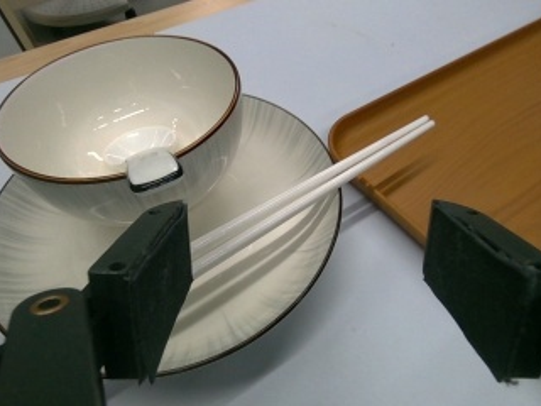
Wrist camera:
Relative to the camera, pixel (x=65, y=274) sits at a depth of 7.3 inches.
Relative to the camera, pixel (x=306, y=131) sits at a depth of 8.4 inches.
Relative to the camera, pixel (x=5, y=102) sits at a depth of 6.8 inches.
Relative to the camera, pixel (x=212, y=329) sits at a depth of 6.4 inches.
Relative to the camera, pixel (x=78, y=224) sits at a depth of 8.1 inches.
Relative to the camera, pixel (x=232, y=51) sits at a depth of 13.1 inches.
